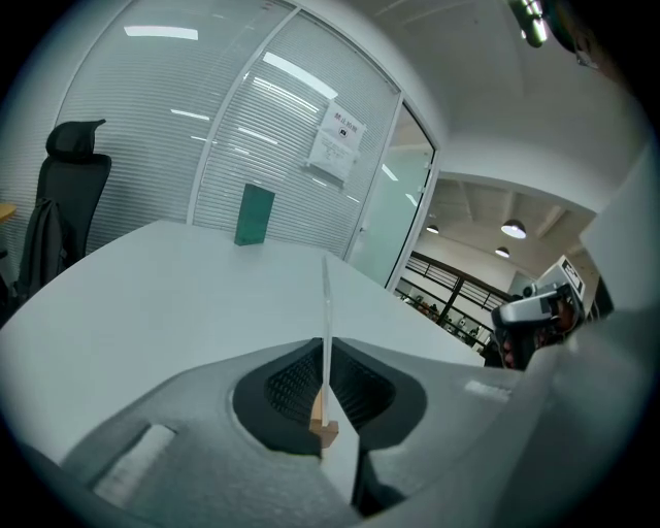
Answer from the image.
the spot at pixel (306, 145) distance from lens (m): 0.805
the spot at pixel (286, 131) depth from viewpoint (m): 0.712
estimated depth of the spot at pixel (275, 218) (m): 0.879
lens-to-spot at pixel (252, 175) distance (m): 0.722
